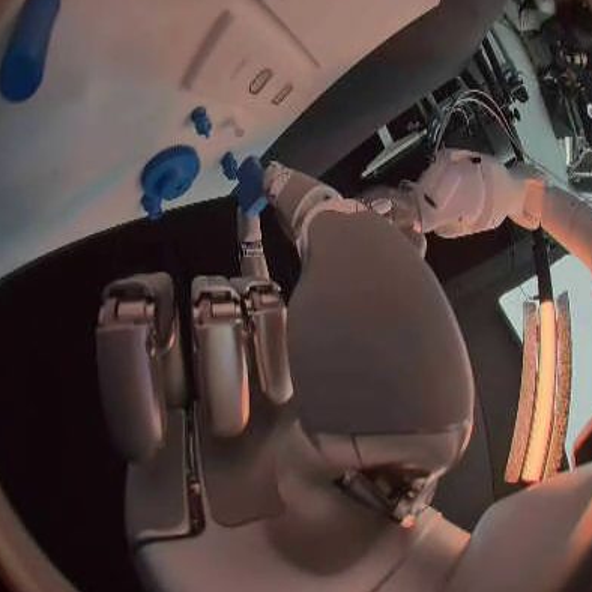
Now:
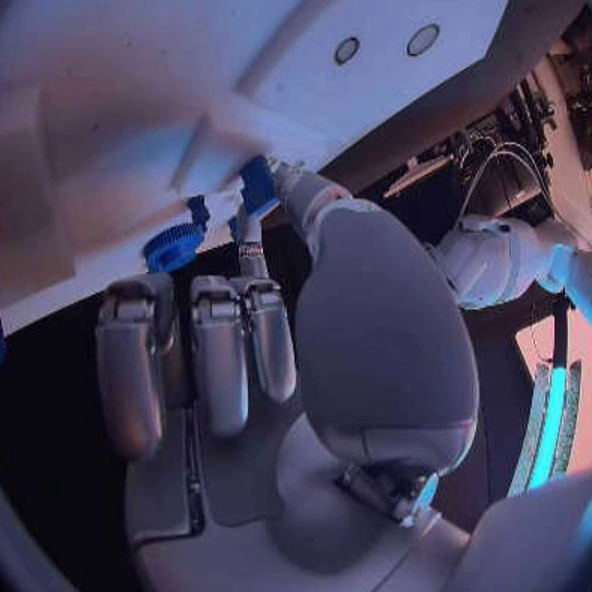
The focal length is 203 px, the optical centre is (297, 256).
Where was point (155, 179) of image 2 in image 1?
[173, 69]
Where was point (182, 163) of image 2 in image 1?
[198, 56]
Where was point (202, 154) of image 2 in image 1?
[217, 45]
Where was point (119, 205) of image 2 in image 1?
[136, 91]
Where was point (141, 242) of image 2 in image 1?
[142, 163]
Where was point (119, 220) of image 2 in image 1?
[131, 114]
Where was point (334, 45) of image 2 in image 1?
out of view
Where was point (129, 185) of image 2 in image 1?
[152, 68]
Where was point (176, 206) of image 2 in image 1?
[181, 117]
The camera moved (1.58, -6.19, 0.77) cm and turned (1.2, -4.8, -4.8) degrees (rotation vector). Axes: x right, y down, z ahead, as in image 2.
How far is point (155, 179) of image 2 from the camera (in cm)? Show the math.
In image 1: (173, 69)
Lens distortion: too large to triangulate
Depth by eye ≈ 9.0 cm
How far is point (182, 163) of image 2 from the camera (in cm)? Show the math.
In image 1: (198, 56)
Lens distortion: too large to triangulate
Depth by eye ≈ 9.2 cm
